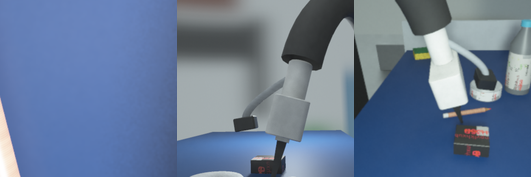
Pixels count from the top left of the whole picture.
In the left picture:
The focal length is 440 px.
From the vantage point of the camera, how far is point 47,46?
3.50 inches

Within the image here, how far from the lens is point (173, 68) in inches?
3.51

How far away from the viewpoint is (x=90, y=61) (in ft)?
0.293

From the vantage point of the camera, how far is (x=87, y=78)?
0.090 metres

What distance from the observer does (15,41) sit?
0.089 metres

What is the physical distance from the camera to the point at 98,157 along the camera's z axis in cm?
9.2

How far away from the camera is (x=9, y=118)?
0.092 meters

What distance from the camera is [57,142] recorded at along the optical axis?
0.092 m
